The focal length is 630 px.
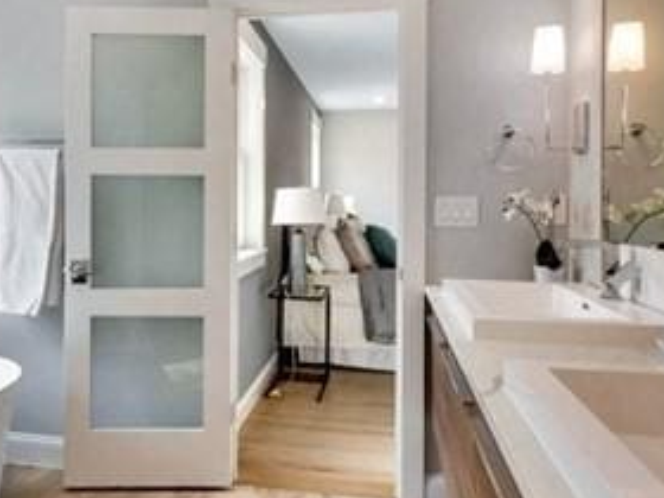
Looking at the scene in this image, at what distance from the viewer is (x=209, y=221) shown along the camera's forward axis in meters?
2.56

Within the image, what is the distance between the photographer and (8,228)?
2584 millimetres

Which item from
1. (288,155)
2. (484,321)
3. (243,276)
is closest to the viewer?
(484,321)

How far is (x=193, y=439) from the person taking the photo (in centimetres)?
262

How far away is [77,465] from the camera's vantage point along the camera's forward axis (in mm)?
2574

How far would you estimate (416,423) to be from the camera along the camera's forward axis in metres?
2.59

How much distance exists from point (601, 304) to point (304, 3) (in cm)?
157

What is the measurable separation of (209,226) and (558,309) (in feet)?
4.35

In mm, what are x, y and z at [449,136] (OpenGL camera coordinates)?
(448, 452, -2498)

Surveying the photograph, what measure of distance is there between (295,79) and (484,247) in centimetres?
327

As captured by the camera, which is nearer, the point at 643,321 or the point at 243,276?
the point at 643,321

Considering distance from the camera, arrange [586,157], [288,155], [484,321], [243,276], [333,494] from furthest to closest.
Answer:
[288,155]
[243,276]
[333,494]
[586,157]
[484,321]

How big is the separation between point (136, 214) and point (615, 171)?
5.89 ft

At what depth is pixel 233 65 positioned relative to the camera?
8.20 ft

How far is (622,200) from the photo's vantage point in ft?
6.52

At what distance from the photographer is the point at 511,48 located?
2.45m

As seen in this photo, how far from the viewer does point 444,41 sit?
247 cm

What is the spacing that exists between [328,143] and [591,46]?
17.3 feet

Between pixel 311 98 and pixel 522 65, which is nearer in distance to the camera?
pixel 522 65

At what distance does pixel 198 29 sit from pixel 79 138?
67cm

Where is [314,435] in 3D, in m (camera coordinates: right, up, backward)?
(-0.11, -0.91, -3.25)

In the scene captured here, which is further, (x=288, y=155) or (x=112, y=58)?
(x=288, y=155)

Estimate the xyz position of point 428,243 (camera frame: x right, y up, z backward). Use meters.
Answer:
(0.36, 0.04, -2.53)
